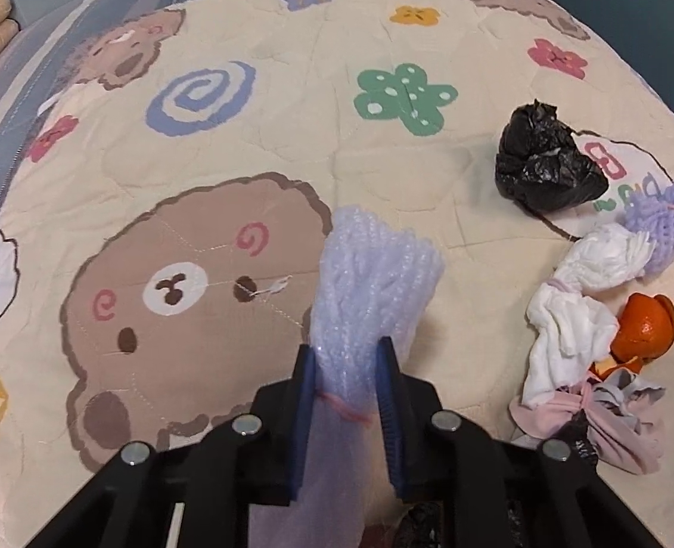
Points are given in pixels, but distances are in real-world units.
Judging from the image, how far is the spot at [95, 241] from the spot at [432, 443]?

279 mm

Estimate how far from the lens the spot at [95, 241] is.

244 mm

Tell me whether the spot at [106, 331] is closer to the camera than the spot at [486, 114]. Answer yes or no.

Yes

distance camera the spot at [372, 195]

248 mm

